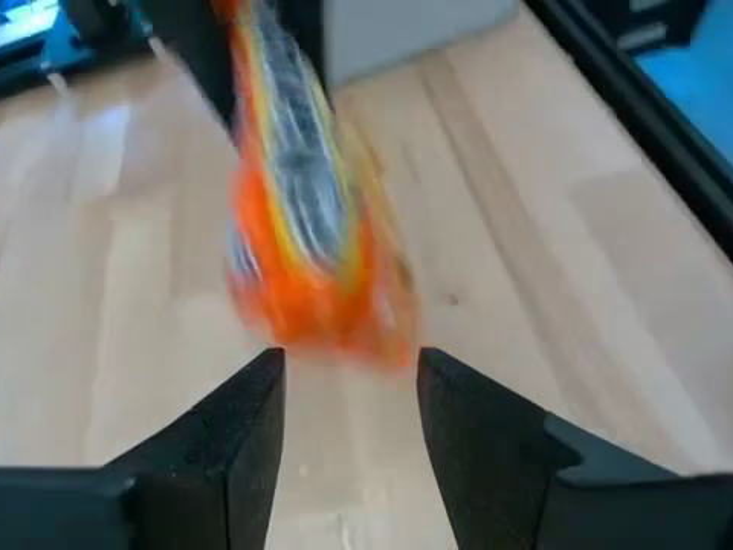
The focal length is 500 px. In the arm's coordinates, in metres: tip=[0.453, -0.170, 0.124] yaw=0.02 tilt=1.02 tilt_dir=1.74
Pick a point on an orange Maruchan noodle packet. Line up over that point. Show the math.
Orange Maruchan noodle packet: pixel (318, 268)
Going straight down, the gripper lands at: (403, 505)
Offset right in the picture ~ -0.005 m
Offset up in the picture ~ 0.027 m
Picture right, in the arm's axes = (cos(yaw), sin(yaw)) = (cos(0.02), sin(0.02)) = (1.000, 0.020)
Picture up, in the arm's axes = (-sin(yaw), cos(yaw)) = (-0.020, 1.000)
Move = offset right * picture right + offset up * picture up = -0.005 * (1.000, 0.020) + 0.027 * (-0.020, 1.000) = (-0.006, 0.027) m
New position = tip + move = (0.453, -0.170) + (-0.006, 0.027) = (0.447, -0.143) m
Length of the move = sqrt((-0.006)**2 + 0.027**2) = 0.028 m
Already lined up (within 0.02 m)? 0.028 >= 0.02, so no
